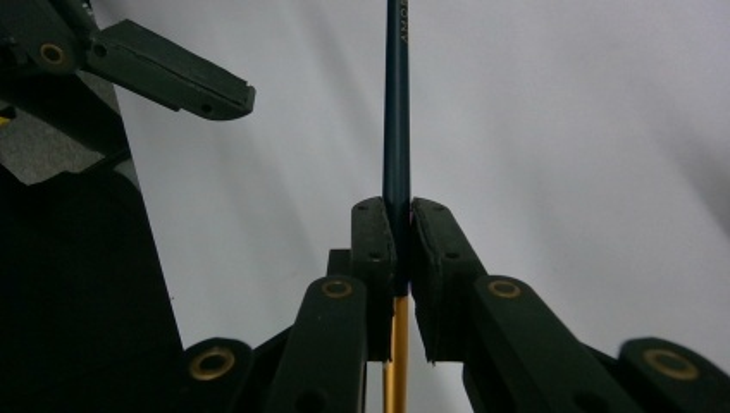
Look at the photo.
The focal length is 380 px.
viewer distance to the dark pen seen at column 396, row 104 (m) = 0.087
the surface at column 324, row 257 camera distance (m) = 0.201
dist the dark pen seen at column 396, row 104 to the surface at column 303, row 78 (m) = 0.154
